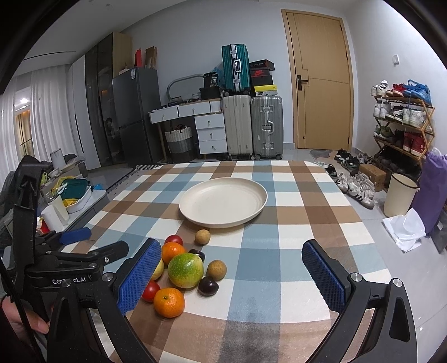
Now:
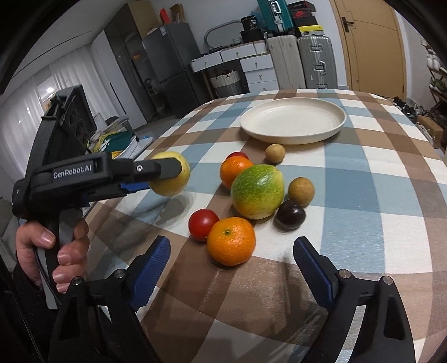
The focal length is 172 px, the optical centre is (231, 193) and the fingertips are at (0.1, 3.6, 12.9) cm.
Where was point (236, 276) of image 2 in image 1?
[174, 324]
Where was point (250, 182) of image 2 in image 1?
[179, 266]
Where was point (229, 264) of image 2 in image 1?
[169, 317]
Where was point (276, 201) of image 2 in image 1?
[196, 278]
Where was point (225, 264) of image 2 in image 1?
[166, 316]
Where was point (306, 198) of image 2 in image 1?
[219, 275]
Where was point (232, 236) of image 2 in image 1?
[168, 300]
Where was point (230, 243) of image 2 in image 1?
[168, 304]
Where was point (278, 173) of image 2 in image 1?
[198, 260]
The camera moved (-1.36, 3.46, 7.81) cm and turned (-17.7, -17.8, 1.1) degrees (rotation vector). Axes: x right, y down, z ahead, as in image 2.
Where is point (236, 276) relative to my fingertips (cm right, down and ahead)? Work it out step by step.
In image 1: (174, 324)
Lens distortion: too large to triangulate
Depth ≈ 12.7 cm
Right of the camera ≈ 0.4 cm
Down from the camera ≈ 6.7 cm
Offset = (right, down, depth) − fingertips = (0.4, 6.7, 12.7) − (0.1, 3.6, 12.9) = (0.3, 3.1, -0.2) cm
Between the fingers? no
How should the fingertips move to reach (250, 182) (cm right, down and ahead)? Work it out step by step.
In image 1: (179, 266)
Lens distortion: too large to triangulate
Depth ≈ 13.6 cm
Right of the camera = (x − centre x) × depth ÷ focal length = (250 − 231) × 13.6 ÷ 172 = 1.5 cm
Down from the camera = (y − centre y) × depth ÷ focal length = (182 − 193) × 13.6 ÷ 172 = -0.9 cm
Offset = (right, down, depth) − fingertips = (1.5, -0.9, 13.6) − (0.1, 3.6, 12.9) = (1.4, -4.5, 0.7) cm
Between the fingers? no
